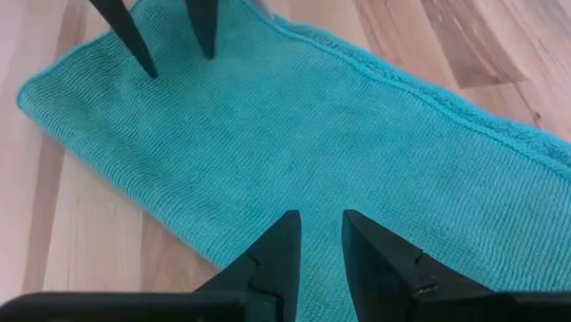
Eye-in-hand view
Query: Quick one: depth of the teal towel near (308,130)? Reply in plain English.
Result: It's roughly 17.9 cm from the lens.
Query: Point (96,187) is how far from the camera? Reply in plain English.
Result: Maybe 17.8 cm.
Query: I'm trying to figure out if point (163,184) or point (538,0) is closer to the camera. Which? Reply in plain English.
Result: It looks like point (163,184) is nearer.
Query: Along the camera's depth axis, how much farther is point (6,29) than point (222,181)? Reply in plain English.
Result: I'd say 7.0 cm.
Query: Along the viewing direction, how far away is point (500,83)? Reply in plain English.
Result: About 19.4 cm from the camera.
Query: Work out how far point (412,190) is from the camera's viewpoint. Reply in plain English.
Result: 16.4 cm or so.
